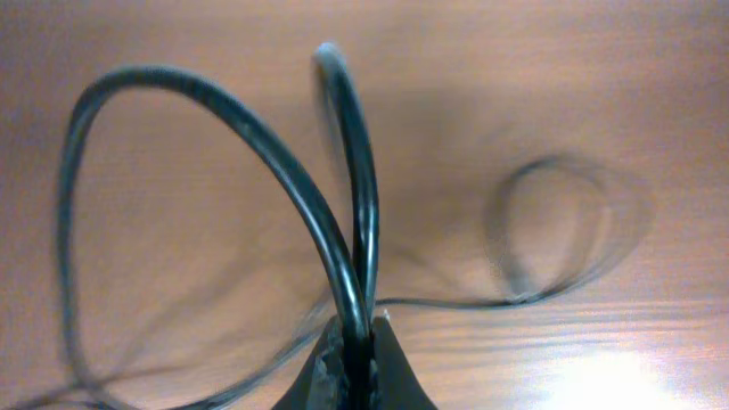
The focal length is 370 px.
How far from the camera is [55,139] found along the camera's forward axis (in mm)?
348

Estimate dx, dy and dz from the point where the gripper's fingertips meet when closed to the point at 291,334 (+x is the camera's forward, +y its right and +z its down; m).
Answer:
(0.227, -0.064, 0.079)

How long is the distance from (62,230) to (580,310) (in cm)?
48.0

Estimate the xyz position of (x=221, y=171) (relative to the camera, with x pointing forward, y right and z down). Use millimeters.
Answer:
(351, -137, -33)

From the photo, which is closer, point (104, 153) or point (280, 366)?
point (280, 366)

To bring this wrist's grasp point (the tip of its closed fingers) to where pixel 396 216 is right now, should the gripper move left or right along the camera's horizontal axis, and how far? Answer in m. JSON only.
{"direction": "right", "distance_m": 0.031}

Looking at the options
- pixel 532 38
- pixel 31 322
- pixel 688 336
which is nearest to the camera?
pixel 31 322

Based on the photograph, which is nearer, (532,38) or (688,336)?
(688,336)

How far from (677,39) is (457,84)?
266mm

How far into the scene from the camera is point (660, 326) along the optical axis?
0.342 metres

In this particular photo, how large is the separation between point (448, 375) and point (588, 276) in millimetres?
164

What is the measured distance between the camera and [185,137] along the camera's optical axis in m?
0.356

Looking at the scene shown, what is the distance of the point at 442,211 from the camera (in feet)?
1.163

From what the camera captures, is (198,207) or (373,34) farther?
(373,34)

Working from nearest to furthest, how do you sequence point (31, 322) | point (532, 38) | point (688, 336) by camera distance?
point (31, 322)
point (688, 336)
point (532, 38)

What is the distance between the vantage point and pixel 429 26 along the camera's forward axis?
399 mm

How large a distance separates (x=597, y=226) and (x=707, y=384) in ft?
0.548

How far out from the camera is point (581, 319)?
34.0 cm

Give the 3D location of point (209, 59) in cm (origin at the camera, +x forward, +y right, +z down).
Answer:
(37.6, -16.0, -14.9)

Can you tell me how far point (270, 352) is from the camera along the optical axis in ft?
1.044

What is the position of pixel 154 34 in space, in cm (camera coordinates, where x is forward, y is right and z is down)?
(37.8, -21.8, -17.7)

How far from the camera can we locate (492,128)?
1.236ft

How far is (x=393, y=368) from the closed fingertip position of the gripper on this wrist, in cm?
2.9

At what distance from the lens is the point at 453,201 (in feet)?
1.173

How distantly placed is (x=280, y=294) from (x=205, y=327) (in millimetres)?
70

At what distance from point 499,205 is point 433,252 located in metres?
0.081

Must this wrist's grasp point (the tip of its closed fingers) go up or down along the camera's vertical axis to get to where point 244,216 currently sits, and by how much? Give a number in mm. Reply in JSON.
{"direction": "up", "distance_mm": 23}
